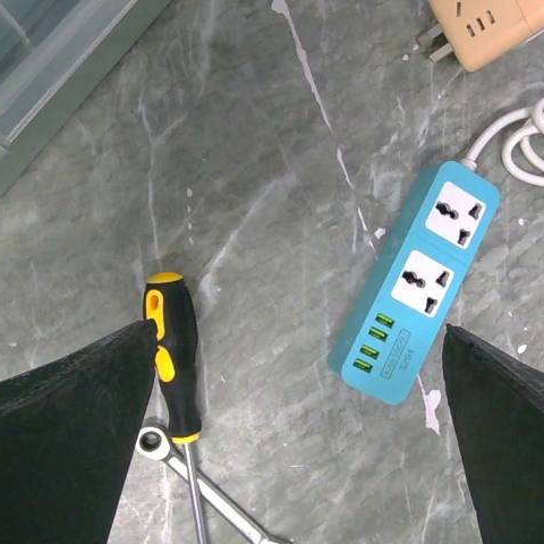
In standard image pixel coordinates, would the check x(the plug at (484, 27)) < x(the blue power strip) pass?
A. yes B. no
B

Approaching the blue power strip to sweep it over to the plug: come at it from the right or left, in camera terms?
A. right B. left
B

Which has less clearance from the photo's top edge, the blue power strip or the plug?
A. the plug B. the blue power strip
A

Reading the photo as a north-up map, which of the plug or the blue power strip would you reach first when walking in from its northern edge?
A. the plug B. the blue power strip
A

